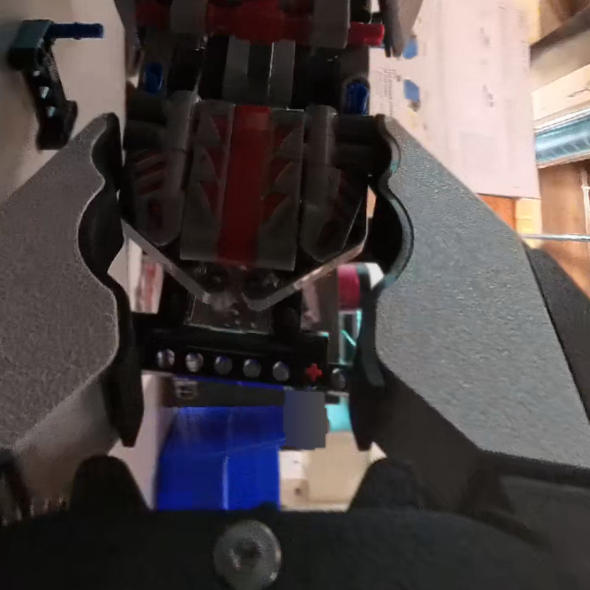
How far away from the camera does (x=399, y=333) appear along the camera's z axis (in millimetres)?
80

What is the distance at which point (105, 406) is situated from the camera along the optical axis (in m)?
0.07

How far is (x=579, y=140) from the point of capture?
10.705ft

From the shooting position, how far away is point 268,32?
4.71 inches

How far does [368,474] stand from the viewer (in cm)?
6.7

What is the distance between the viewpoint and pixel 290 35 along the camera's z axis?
0.393 feet

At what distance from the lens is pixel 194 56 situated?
12.4 cm

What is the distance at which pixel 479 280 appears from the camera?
8.8cm

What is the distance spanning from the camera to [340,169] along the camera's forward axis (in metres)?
0.12
